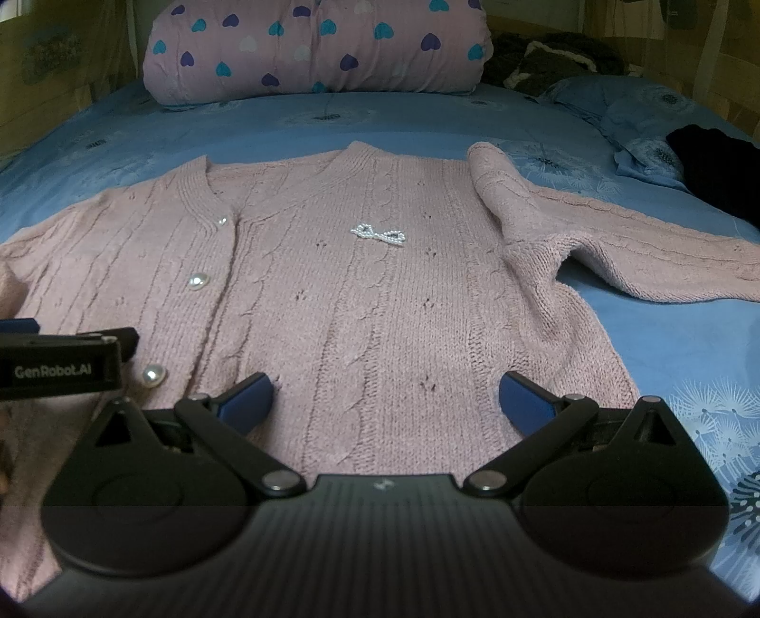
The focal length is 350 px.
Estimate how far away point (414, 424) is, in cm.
13.1
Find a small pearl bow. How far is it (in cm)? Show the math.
Pixel: (386, 237)
Edge pixels: (353, 228), (406, 239)
Size in the image = sqrt((406 - 353)^2 + (239 - 228)^2) = 54 px
Physical size: about 3.8 cm
Distance = focal length * physical size / size in the image = 350 * 3.8 / 54 = 24.6 cm
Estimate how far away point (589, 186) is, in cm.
32.4
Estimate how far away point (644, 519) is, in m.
0.04
